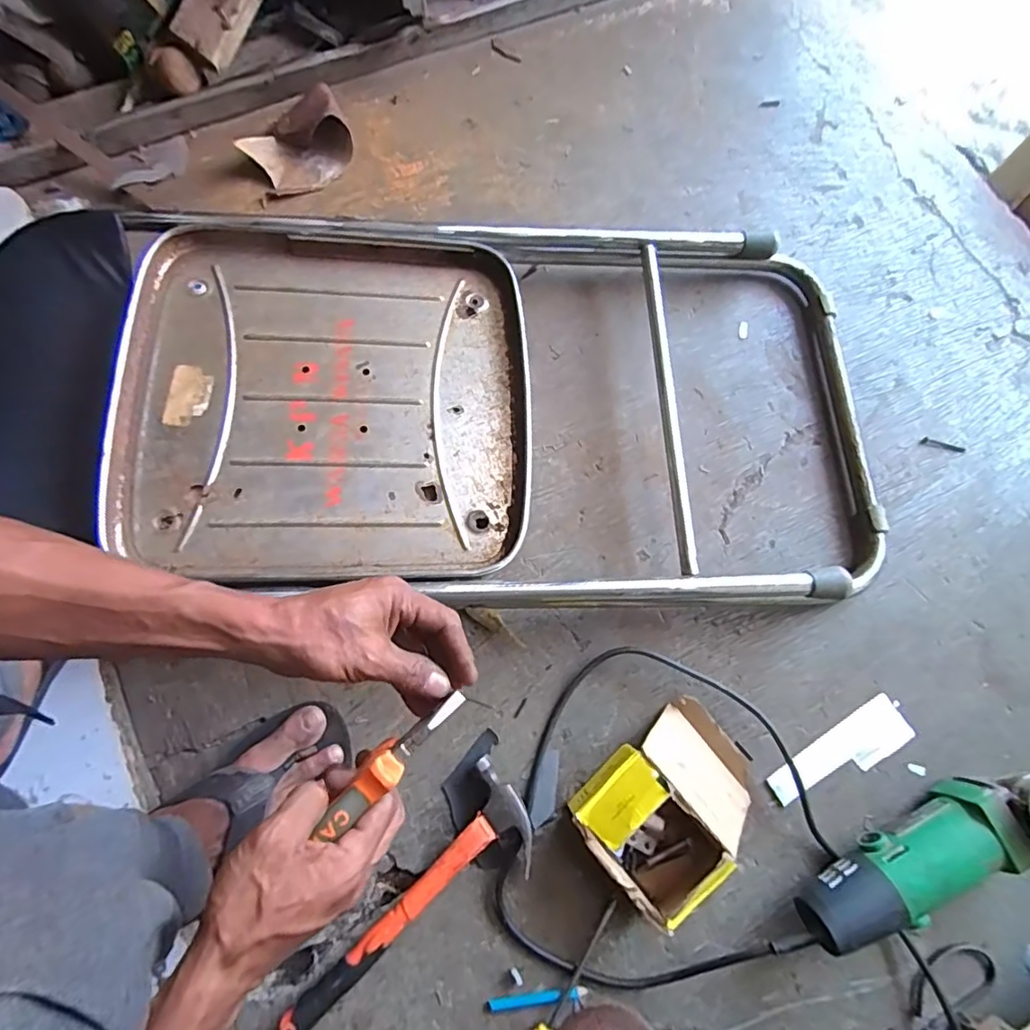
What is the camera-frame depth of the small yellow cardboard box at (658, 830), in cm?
49.2
